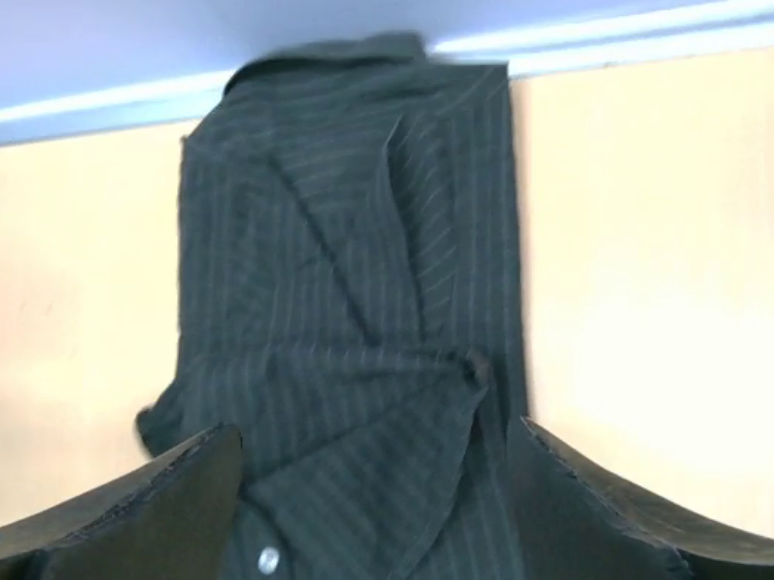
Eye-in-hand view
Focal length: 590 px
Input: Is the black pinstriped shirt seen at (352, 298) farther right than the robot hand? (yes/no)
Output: no
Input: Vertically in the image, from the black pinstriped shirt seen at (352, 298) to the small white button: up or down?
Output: down
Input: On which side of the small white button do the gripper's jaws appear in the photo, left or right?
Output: right
